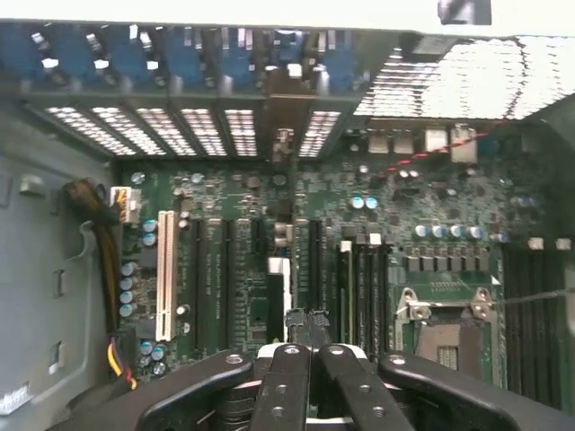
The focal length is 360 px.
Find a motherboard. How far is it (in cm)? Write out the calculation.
Location: (396, 240)
Edge pixels: (122, 257), (556, 262)
Apparent size = √((556 - 122)² + (262 - 257)²) = 434 px
True size ≈ 31.5 cm
Distance = focal length · true size / apparent size = 360 · 31.5 / 434 = 26.1 cm
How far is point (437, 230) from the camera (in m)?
0.251
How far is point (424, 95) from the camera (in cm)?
19.4
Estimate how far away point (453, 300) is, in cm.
25.4
